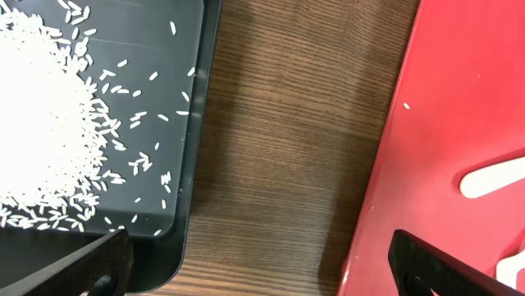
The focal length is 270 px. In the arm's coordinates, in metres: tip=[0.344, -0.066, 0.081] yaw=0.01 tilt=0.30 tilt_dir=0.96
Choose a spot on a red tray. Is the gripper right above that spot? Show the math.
Red tray: at (458, 132)
Spot straight below the gripper: (238, 168)
Offset right in the image: about 0.173 m
Offset up in the image: about 0.023 m
Image right, in the arm's axes = (cos(yaw), sin(yaw)) = (cos(0.01), sin(0.01)) = (1.000, 0.010)
Image up, in the arm's axes = (-sin(yaw), cos(yaw)) = (-0.010, 1.000)
Move = offset right * image right + offset up * image up = 0.173 * (1.000, 0.010) + 0.023 * (-0.010, 1.000) = (0.173, 0.025) m
Goal = tip + move = (0.344, -0.066) + (0.173, 0.025) = (0.517, -0.041) m
Length of the move = sqrt(0.173^2 + 0.025^2) = 0.175 m
Lined up (within 0.02 m)? 0.175 >= 0.02, so no
